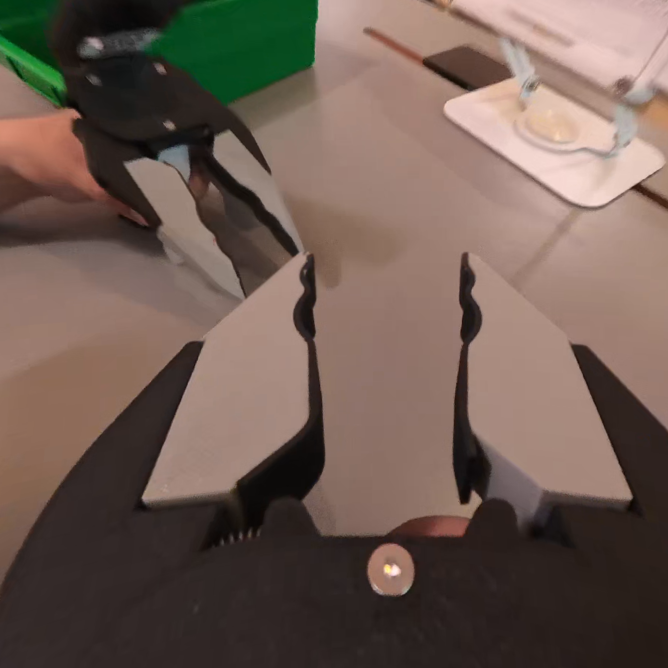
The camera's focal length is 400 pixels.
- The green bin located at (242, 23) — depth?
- 0.395 m
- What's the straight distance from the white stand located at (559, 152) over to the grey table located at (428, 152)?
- 0.149 m
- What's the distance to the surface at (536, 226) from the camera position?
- 0.344 m
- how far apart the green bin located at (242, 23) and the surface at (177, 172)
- 0.262 m
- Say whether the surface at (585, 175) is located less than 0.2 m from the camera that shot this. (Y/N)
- N
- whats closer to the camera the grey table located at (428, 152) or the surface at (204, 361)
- The surface at (204, 361)
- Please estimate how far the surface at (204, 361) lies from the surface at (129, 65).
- 0.250 m
